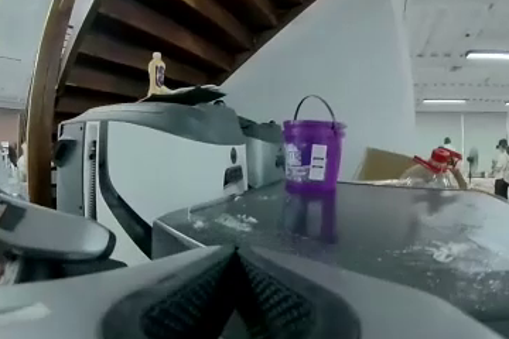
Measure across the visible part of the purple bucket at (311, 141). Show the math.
Real span ≈ 13.8 cm
Edges: (284, 144), (341, 144)
Span in pixels = 341 − 284 = 57 px
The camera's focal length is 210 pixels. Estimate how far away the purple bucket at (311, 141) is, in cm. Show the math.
Distance from the camera = focal length × real span ÷ span in pixels = 210 × 13.8 ÷ 57 = 50.8 cm
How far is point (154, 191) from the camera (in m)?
0.506
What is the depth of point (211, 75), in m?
1.895
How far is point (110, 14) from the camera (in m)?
0.920
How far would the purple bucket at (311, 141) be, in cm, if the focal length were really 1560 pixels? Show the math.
Distance from the camera = focal length × real span ÷ span in pixels = 1560 × 13.8 ÷ 57 = 377.7 cm
